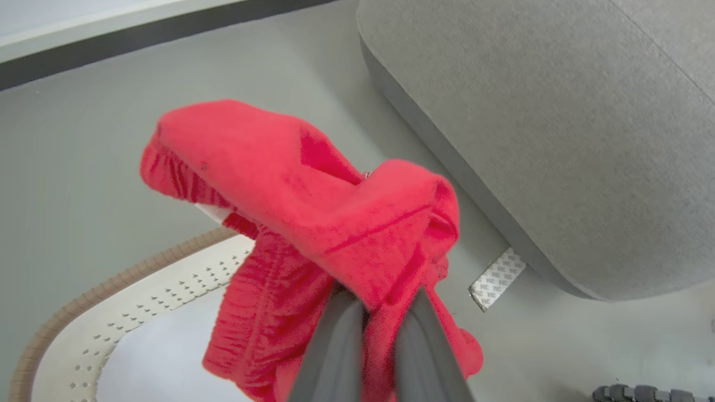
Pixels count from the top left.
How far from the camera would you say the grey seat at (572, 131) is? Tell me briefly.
Depth: 30.0 centimeters.

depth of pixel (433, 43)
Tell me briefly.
It's 37.4 centimeters away.

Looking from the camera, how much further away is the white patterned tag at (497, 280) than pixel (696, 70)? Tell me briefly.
Roughly 22.6 centimeters farther from the camera.

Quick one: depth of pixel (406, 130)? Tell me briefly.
Somewhere near 54.8 centimeters.

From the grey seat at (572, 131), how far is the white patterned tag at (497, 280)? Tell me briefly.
Just about 25.3 centimeters.

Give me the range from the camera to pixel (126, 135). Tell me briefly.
44.5 centimeters or so.

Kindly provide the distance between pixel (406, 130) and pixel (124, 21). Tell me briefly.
I get 44.5 centimeters.

